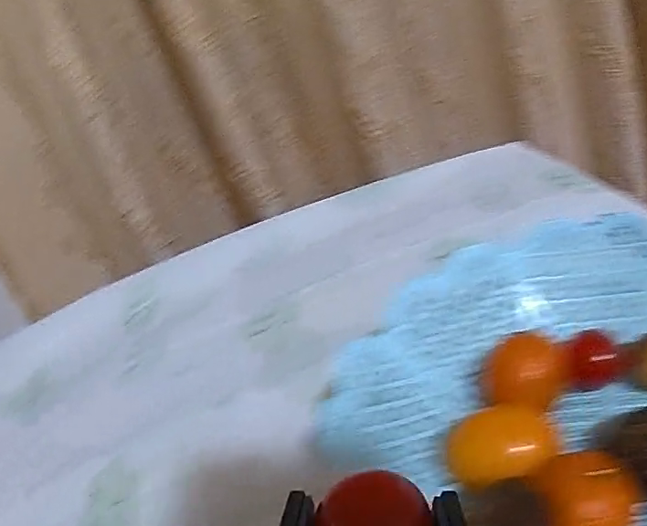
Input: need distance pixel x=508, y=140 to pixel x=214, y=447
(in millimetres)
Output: Around 635 mm, point to point.
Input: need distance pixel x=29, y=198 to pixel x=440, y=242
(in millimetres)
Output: Around 547 mm, point to point.
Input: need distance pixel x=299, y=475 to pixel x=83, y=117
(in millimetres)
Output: Around 483 mm, point to point.
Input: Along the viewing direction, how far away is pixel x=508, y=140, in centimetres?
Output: About 76.2 cm from the camera.
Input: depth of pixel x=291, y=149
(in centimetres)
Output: 76.2 cm, roughly.
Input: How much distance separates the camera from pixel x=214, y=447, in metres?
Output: The depth is 0.289 m.
